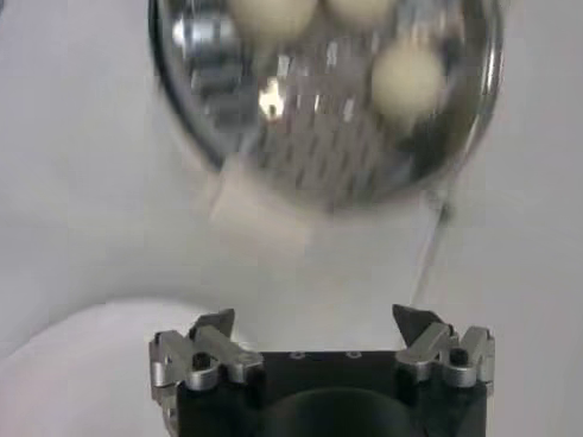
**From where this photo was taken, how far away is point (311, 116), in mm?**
359 millimeters

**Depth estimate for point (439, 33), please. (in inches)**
14.8 inches

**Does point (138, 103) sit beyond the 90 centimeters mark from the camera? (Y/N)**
N

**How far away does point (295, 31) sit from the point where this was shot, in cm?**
34.1 centimeters

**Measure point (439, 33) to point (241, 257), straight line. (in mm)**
323 millimeters

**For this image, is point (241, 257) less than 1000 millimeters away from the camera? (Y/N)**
Y

